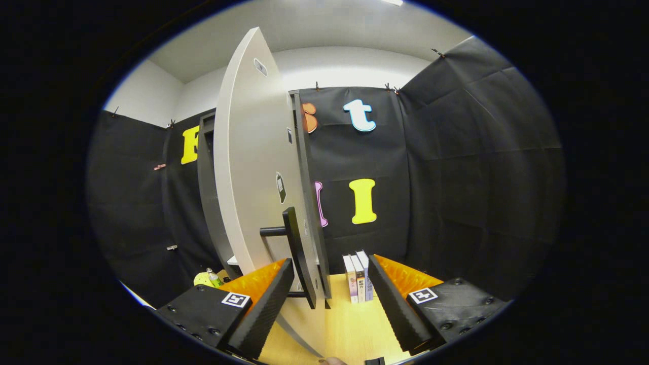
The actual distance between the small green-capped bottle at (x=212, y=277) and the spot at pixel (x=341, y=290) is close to 64.6 cm.
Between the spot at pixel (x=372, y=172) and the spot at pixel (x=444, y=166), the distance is 46.3 cm.
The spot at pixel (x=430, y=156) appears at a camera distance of 84.9 cm.
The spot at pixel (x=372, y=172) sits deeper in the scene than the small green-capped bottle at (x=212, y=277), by 48.6 cm.
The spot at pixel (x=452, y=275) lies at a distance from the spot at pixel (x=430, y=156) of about 83.1 cm.
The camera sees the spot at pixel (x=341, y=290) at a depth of 63.2 cm.
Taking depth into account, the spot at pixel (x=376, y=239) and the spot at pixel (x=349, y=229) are 21.8 cm apart.
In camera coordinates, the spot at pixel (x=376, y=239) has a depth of 106.5 cm.
